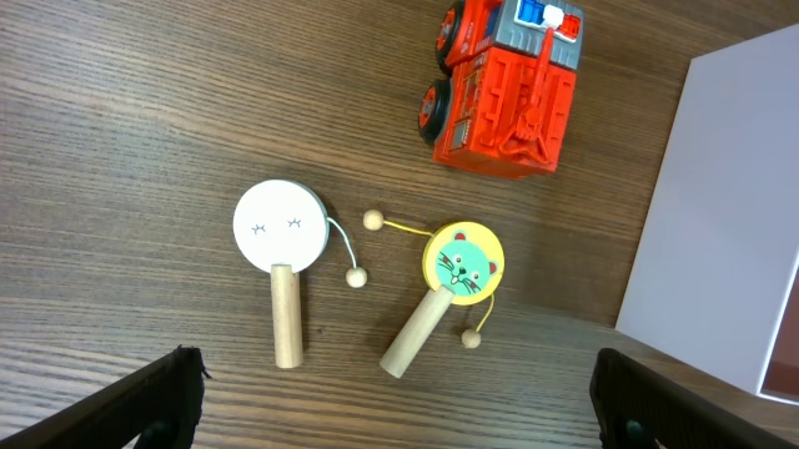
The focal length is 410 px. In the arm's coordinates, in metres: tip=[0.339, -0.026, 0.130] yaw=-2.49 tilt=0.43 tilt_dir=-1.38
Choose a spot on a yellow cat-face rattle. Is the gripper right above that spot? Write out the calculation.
Yellow cat-face rattle: pixel (465, 256)
Where the gripper would land: (351, 267)
Gap right in the picture ≈ 0.067 m
Gap up in the picture ≈ 0.004 m
Picture right, in the arm's axes = (cos(yaw), sin(yaw)) = (cos(-2.49), sin(-2.49)) = (-0.795, -0.606)
Picture up, in the arm's axes = (-sin(yaw), cos(yaw)) = (0.606, -0.795)
Move = gap right · picture right + gap up · picture up = 0.067 · (-0.795, -0.606) + 0.004 · (0.606, -0.795) = (-0.051, -0.044) m
New position = tip + move = (0.339, -0.026) + (-0.051, -0.044) = (0.288, -0.070) m
Length of the move = √((-0.051)² + (-0.044)²) = 0.067 m
Lined up (within 0.02 m)? 0.067 ≥ 0.02, so no
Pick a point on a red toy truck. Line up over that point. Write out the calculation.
Red toy truck: pixel (508, 43)
Where the gripper would land: (351, 267)
Gap right in the picture ≈ 0.062 m
Gap up in the picture ≈ 0.106 m
Picture right, in the arm's axes = (cos(yaw), sin(yaw)) = (cos(-2.49), sin(-2.49)) = (-0.795, -0.606)
Picture up, in the arm's axes = (-sin(yaw), cos(yaw)) = (0.606, -0.795)
Move = gap right · picture right + gap up · picture up = 0.062 · (-0.795, -0.606) + 0.106 · (0.606, -0.795) = (0.015, -0.122) m
New position = tip + move = (0.339, -0.026) + (0.015, -0.122) = (0.354, -0.148) m
Length of the move = √(0.015² + (-0.122)²) = 0.123 m
Lined up to begin with (within 0.02 m)? 0.123 ≥ 0.02, so no
